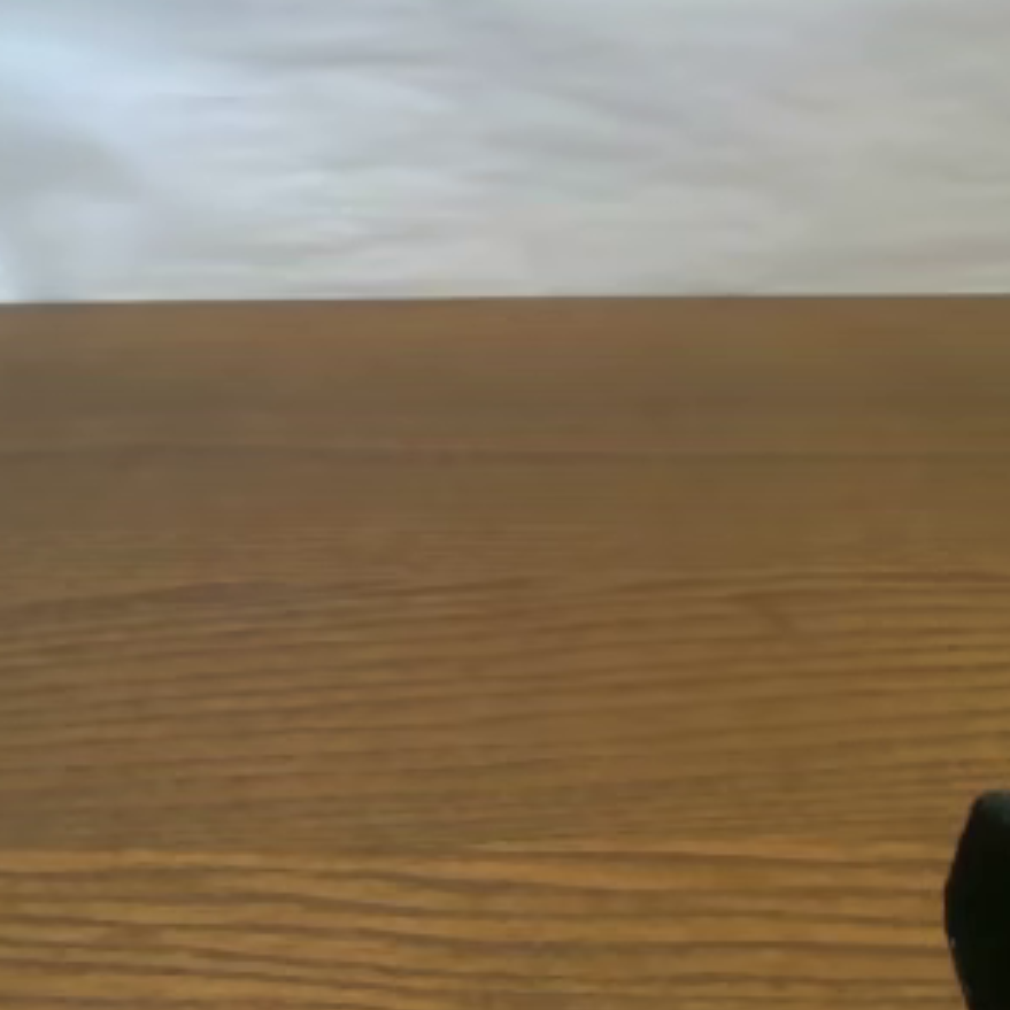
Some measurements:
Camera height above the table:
0.250 meters
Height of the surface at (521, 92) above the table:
0.111 meters
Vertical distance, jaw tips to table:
0.172 meters
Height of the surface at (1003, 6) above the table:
0.152 meters
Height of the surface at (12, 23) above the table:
0.146 meters
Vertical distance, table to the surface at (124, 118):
0.099 meters
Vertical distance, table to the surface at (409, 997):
0.000 meters
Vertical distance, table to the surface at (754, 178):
0.067 meters
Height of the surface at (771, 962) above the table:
0.000 meters
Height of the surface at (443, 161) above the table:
0.076 meters
